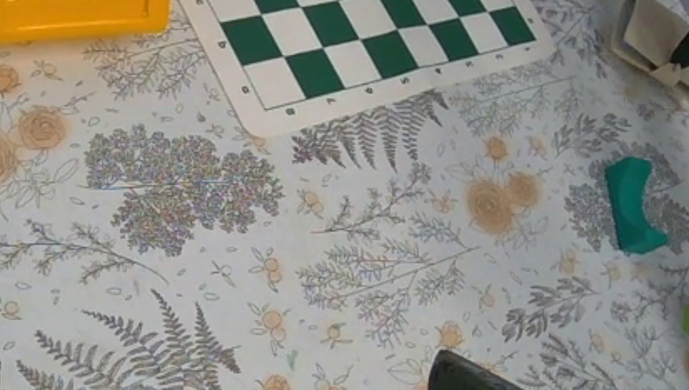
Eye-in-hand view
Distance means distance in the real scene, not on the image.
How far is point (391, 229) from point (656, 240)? 9.4 inches
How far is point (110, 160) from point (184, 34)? 4.6 inches
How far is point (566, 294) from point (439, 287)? 4.6 inches
